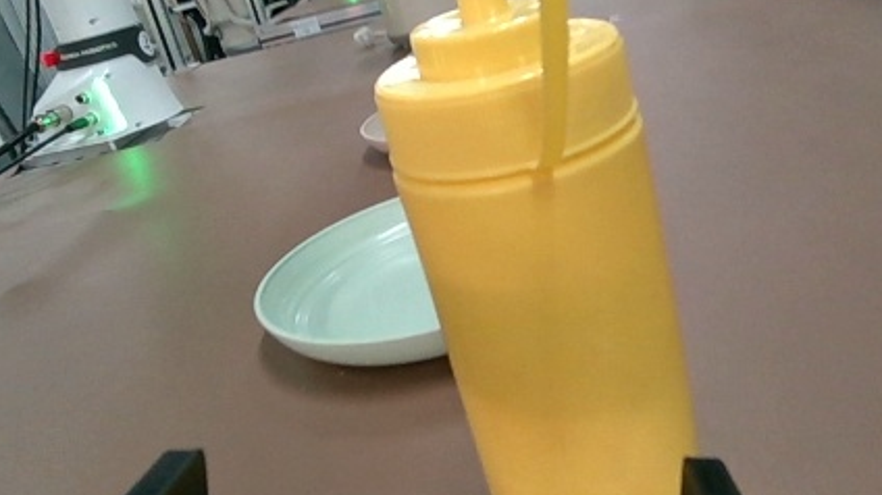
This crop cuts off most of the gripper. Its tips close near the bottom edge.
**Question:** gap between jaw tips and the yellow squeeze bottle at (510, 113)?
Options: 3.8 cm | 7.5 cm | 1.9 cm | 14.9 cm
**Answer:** 7.5 cm

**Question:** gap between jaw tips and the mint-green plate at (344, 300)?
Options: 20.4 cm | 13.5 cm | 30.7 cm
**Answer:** 30.7 cm

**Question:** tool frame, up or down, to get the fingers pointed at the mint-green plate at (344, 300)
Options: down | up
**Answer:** down

